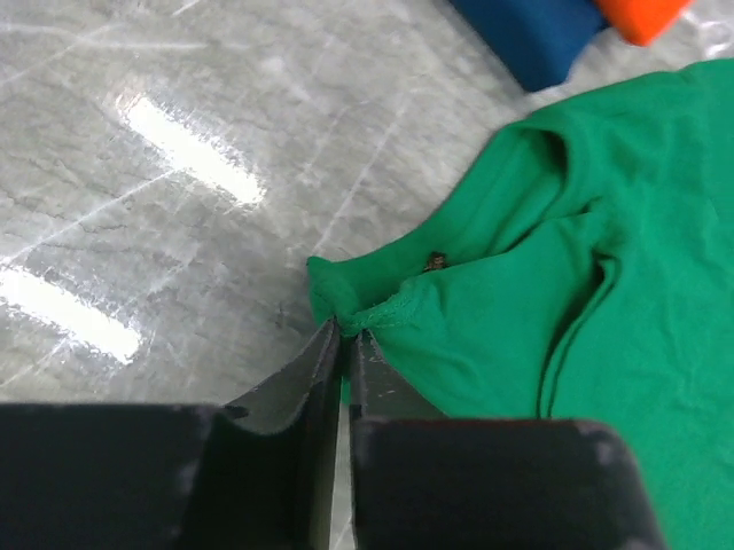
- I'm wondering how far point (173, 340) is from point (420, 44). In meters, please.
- 0.171 m
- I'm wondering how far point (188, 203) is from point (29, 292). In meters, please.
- 0.066 m
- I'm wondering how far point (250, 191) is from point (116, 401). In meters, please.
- 0.101 m
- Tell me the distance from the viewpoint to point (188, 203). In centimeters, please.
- 18.0 cm
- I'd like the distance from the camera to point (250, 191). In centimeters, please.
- 18.8 cm
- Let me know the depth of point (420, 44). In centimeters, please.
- 20.5 cm
